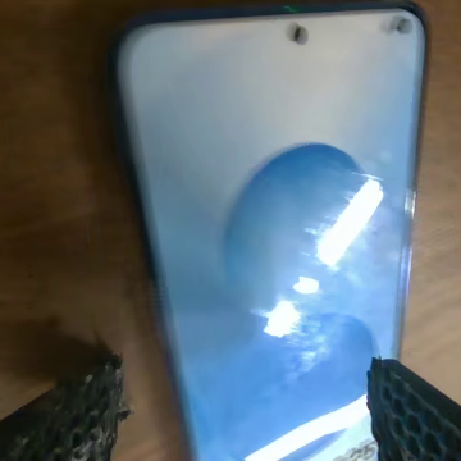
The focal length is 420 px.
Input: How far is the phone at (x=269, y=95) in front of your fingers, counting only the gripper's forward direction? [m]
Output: around 0.025 meters
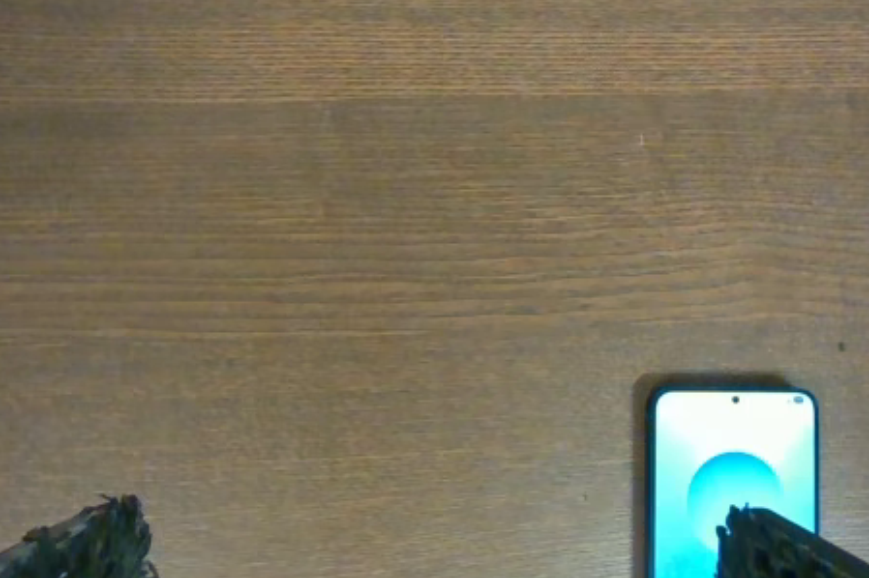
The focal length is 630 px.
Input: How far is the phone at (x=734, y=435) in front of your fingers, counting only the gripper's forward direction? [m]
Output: around 0.155 meters
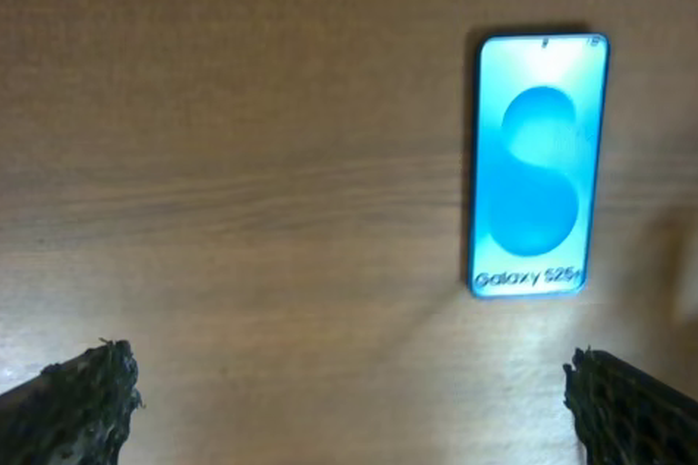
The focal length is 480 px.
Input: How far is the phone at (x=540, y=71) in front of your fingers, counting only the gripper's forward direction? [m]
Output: around 0.200 meters
